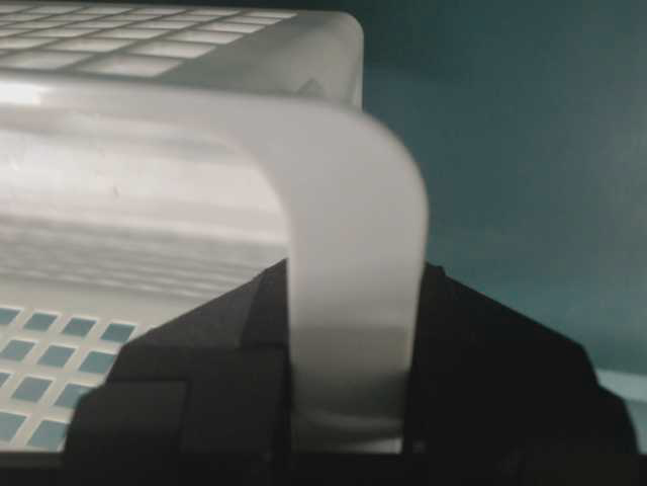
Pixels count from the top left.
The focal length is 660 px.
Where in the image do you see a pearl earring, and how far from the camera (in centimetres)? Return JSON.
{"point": null, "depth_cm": null}
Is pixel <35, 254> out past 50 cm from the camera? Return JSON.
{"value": false}
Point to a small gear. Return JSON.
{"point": null}
